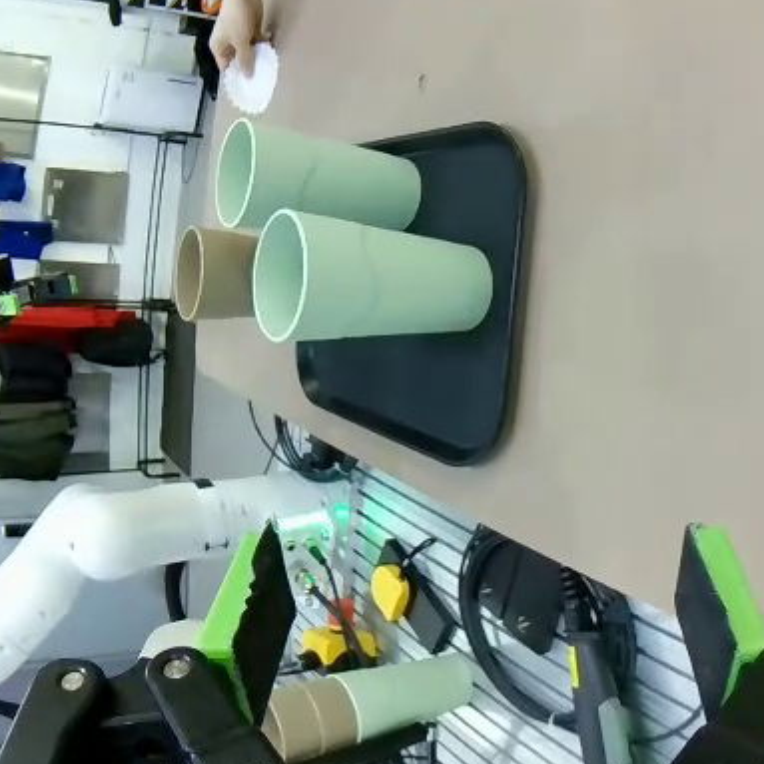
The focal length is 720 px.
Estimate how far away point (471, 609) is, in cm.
76.6
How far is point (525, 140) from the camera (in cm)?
51.0
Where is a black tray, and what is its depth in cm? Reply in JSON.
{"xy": [429, 391], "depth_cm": 59.9}
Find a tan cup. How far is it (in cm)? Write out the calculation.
Location: (212, 258)
Opposite edges: (211, 317), (217, 230)
Size in the image = sqrt((217 - 211)**2 + (317 - 230)**2) = 87 px
Actual size ~ 7.8 cm
Depth = focal length * actual size / size in the image = 720 * 7.8 / 87 = 64.6 cm
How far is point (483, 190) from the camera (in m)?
0.55
